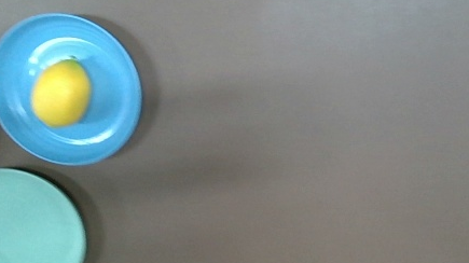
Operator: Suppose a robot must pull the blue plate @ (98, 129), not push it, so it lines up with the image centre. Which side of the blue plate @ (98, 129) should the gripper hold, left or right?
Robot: Right
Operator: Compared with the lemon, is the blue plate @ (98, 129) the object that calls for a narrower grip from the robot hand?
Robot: No
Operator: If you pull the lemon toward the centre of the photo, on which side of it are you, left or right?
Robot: Right
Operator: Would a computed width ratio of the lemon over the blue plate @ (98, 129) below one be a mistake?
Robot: No
